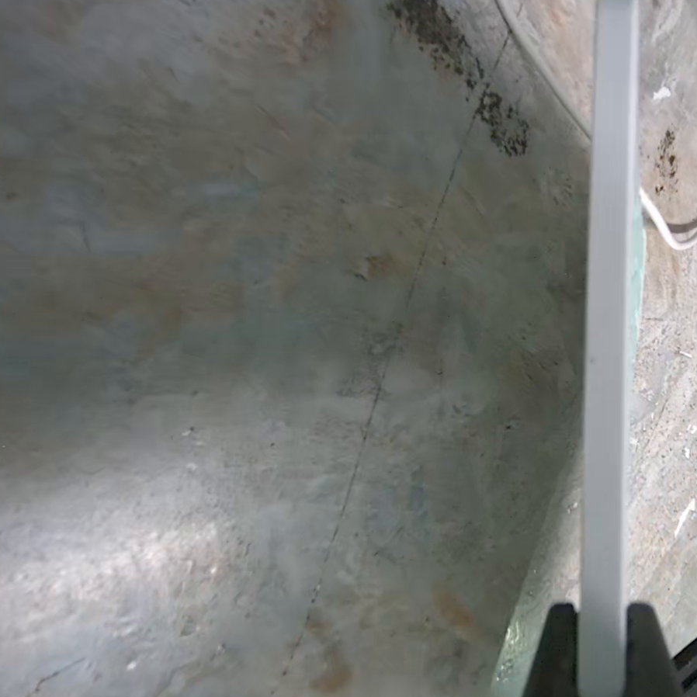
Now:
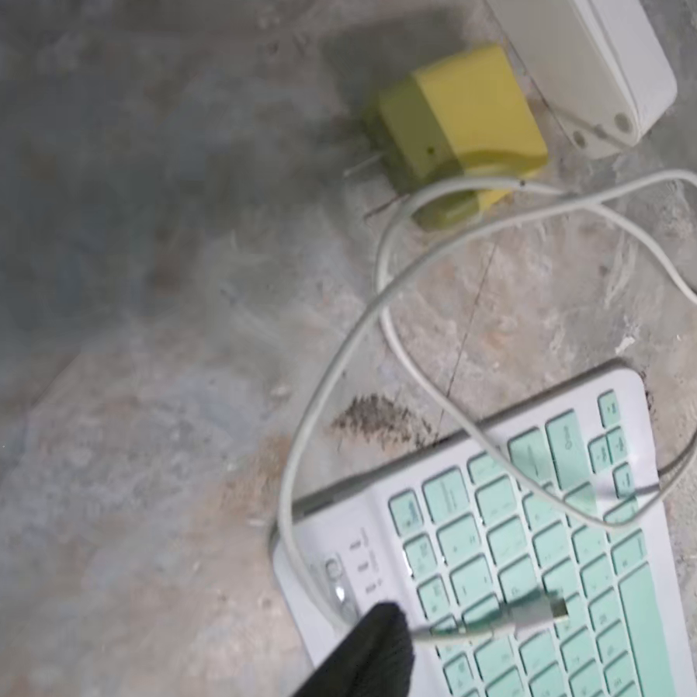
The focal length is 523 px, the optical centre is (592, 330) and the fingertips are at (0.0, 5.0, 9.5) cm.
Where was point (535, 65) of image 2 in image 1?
out of view
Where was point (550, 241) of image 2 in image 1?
out of view
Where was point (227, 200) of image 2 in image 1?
out of view
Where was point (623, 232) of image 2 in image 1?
out of view
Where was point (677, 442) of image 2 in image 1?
[690, 224]
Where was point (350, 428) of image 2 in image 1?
[405, 22]
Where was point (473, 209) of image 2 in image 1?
out of view
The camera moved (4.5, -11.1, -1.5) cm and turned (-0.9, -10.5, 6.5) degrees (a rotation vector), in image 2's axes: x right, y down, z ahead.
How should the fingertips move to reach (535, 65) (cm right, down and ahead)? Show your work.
Same point in image 1: out of view, so can't triangulate
Estimated depth ≈ 19.0 cm
Right of the camera ≈ -2.1 cm
Down from the camera ≈ -9.0 cm
From the fingertips = (right, down, depth) − fingertips = (-2.1, -9.0, 19.0) − (0.0, 5.0, 9.5) = (-2.1, -14.0, 9.5) cm
Would closing now pinch that exact spot? no
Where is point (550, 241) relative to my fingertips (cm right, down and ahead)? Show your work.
Same point in image 1: out of view, so can't triangulate
Estimated depth ≈ 20.6 cm
Right of the camera ≈ -1.6 cm
Down from the camera ≈ -3.3 cm
From the fingertips = (right, down, depth) − fingertips = (-1.6, -3.3, 20.6) − (0.0, 5.0, 9.5) = (-1.6, -8.3, 11.1) cm
Would closing now pinch that exact spot? no
